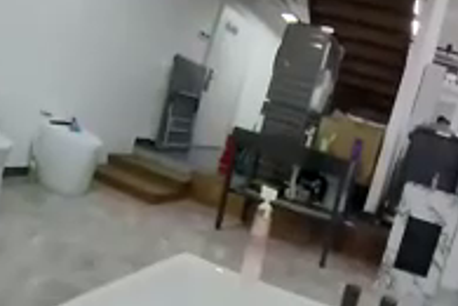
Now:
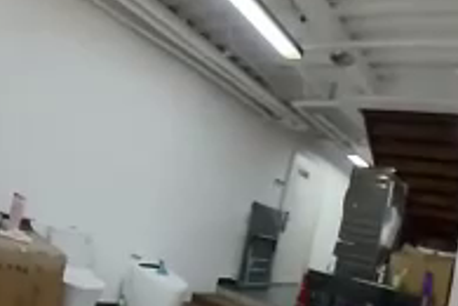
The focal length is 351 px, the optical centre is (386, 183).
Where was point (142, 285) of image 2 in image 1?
[53, 145]
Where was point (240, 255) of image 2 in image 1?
[160, 113]
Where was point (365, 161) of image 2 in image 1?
[300, 19]
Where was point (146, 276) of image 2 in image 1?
[58, 135]
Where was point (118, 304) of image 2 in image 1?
[29, 168]
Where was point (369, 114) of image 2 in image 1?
out of view
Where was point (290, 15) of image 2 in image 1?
out of view
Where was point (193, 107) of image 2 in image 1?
out of view
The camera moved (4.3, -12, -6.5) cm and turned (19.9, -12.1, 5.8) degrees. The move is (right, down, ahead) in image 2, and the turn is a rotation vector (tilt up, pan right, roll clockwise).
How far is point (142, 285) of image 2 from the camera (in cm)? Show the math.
Same point in image 1: (53, 145)
Lens distortion: too large to triangulate
Depth ≈ 259.3 cm
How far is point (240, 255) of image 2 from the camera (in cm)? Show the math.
Same point in image 1: (160, 113)
Lens distortion: too large to triangulate
Depth ≈ 420.2 cm
